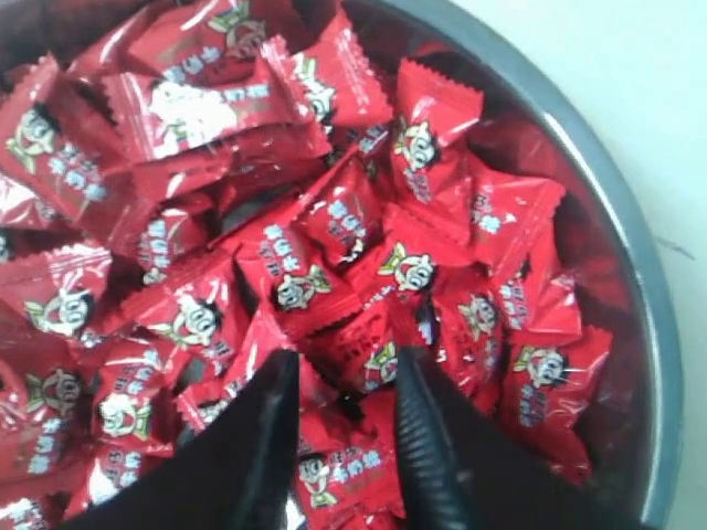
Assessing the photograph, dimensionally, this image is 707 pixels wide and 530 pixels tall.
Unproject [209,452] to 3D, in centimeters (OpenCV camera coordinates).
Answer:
(-2.0, 2.9, 7.6)

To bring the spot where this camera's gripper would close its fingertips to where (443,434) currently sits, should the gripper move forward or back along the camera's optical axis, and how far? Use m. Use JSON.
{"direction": "back", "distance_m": 0.039}

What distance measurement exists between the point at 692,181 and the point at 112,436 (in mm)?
188

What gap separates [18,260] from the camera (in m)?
0.142

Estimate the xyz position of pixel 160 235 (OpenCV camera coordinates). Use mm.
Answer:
(-50, -2, 143)

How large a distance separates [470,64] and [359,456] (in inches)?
4.37

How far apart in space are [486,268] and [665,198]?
6.2 centimetres

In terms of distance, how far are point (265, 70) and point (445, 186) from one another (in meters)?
0.052

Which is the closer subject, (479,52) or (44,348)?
(479,52)

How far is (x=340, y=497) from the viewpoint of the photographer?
6.20 inches

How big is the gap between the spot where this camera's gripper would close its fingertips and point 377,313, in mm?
34

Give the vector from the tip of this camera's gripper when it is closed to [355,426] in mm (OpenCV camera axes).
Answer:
(2, 22, 40)

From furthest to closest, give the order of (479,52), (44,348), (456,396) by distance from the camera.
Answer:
1. (44,348)
2. (479,52)
3. (456,396)

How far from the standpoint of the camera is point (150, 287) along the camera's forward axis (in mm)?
147

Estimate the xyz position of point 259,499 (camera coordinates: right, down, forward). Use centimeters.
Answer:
(-1.2, 3.3, 7.1)

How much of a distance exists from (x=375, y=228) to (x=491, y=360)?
0.050 meters

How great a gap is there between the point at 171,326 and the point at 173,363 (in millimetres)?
19

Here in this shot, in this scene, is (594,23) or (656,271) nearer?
(656,271)

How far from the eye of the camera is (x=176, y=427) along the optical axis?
15.7 centimetres

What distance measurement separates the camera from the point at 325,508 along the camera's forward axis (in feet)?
0.520

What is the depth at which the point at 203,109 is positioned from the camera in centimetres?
12.4

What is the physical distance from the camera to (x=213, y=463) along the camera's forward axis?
7.3 cm

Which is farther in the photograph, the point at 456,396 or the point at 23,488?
the point at 23,488

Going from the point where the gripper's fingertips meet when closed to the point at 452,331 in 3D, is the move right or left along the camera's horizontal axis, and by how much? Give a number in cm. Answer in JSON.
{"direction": "right", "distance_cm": 2.8}

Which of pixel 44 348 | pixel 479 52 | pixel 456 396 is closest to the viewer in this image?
pixel 456 396

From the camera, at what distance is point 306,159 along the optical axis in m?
0.143

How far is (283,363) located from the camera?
0.105 m
